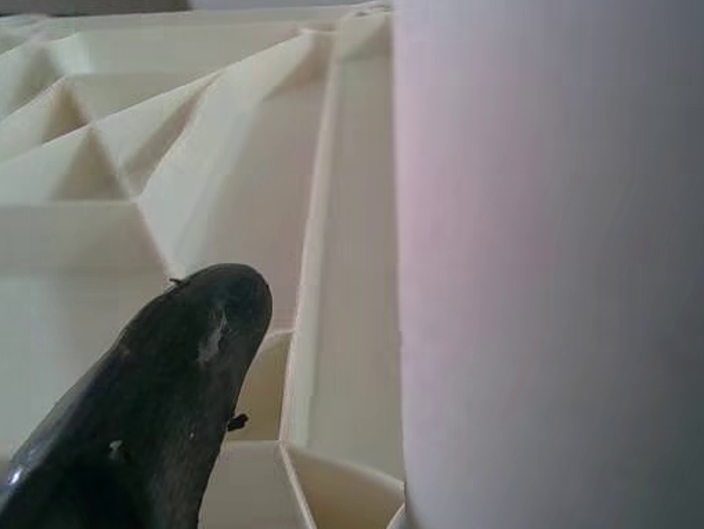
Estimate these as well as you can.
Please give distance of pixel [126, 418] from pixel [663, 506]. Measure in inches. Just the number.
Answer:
2.1
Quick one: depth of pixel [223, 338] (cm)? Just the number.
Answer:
8.0
